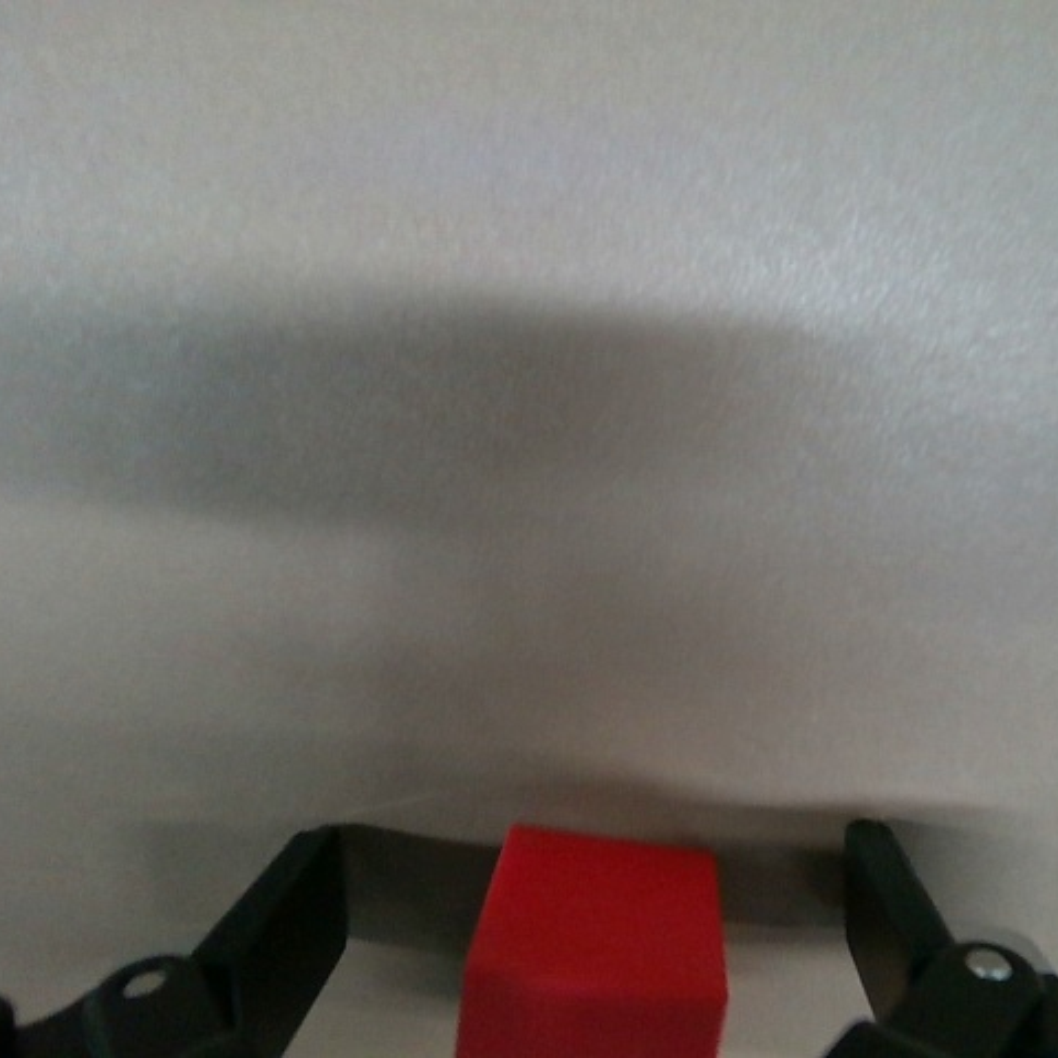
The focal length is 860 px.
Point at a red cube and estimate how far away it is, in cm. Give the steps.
Position in the image: (598, 937)
Edges: (472, 942), (721, 942)
Size in pixels = 721 − 472 = 249 px
True size ≈ 3.5 cm
Depth = focal length × true size ÷ size in pixels = 860 × 3.5 ÷ 249 = 12.1 cm
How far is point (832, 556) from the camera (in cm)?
12.5
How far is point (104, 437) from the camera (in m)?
0.123
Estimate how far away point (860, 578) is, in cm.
12.6
